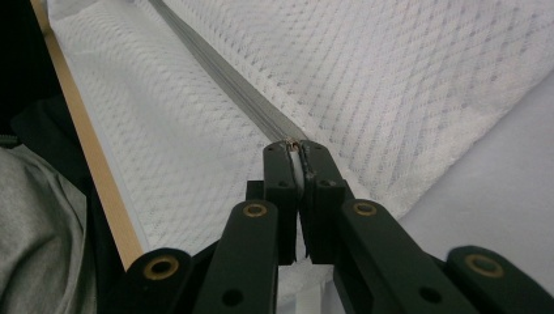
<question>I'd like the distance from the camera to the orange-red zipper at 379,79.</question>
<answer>No orange-red zipper in view, so I can't say.</answer>
